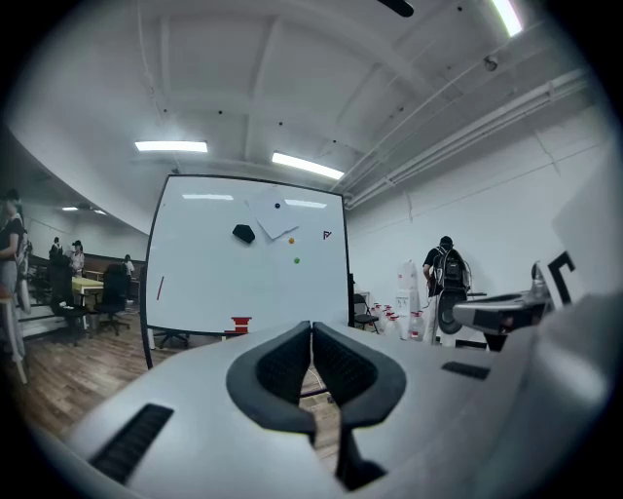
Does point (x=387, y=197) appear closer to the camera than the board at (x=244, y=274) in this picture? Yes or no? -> no
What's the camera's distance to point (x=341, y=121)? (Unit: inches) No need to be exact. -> It's 87 inches away.
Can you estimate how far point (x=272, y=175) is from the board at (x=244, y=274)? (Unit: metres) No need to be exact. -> Approximately 3.41 metres.
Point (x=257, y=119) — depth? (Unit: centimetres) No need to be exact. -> Roughly 209 centimetres from the viewpoint.
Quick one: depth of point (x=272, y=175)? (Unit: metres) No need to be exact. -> Point (x=272, y=175) sits about 3.43 metres away.
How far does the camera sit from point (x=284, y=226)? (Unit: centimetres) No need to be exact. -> Estimated at 87 centimetres.
